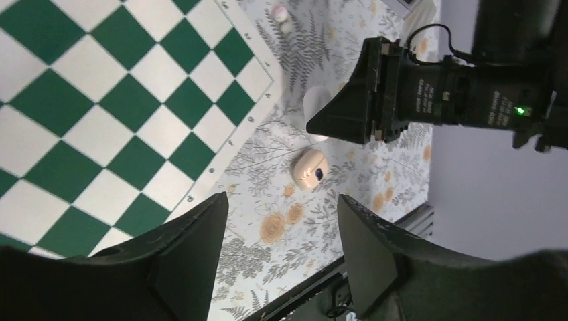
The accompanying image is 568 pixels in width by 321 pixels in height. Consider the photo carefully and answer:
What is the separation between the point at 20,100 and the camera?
0.20 m

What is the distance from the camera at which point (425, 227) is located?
2.403 feet

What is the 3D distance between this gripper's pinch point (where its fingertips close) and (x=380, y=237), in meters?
0.07

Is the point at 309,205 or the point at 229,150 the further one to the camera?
the point at 309,205

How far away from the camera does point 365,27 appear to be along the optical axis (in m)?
0.45

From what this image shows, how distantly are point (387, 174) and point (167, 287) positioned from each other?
541 mm

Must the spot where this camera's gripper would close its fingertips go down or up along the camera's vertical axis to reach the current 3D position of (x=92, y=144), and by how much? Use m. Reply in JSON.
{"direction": "up", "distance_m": 0.034}

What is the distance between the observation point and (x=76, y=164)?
0.23 meters

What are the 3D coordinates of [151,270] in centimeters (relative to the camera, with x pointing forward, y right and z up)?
(6.1, -2.9, -2.3)

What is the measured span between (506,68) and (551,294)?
0.867ft

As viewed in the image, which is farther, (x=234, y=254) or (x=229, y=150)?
(x=234, y=254)

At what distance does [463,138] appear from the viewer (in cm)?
66.0

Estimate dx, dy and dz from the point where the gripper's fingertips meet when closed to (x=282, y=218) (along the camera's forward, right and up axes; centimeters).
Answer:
(24.0, -0.2, -5.5)

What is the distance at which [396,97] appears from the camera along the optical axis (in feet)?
0.89

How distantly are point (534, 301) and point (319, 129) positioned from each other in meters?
0.30

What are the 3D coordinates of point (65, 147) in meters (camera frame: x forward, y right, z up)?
(0.219, -0.169, 0.012)

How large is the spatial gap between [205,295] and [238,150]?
0.759 feet

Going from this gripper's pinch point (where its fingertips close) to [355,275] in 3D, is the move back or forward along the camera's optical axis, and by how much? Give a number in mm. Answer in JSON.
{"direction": "back", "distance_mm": 47}

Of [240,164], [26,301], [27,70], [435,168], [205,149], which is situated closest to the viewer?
[26,301]

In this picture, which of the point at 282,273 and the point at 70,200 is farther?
the point at 282,273

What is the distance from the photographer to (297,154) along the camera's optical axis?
1.275 ft

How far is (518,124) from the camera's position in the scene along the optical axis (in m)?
0.23

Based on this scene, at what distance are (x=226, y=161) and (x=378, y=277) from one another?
25.8cm

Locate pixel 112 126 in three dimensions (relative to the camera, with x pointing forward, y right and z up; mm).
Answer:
(239, -144, 31)

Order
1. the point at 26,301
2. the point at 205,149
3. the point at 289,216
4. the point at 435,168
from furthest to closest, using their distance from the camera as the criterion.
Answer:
the point at 435,168 > the point at 289,216 > the point at 205,149 > the point at 26,301

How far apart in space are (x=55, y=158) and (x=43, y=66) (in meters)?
0.07

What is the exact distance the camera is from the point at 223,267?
0.34m
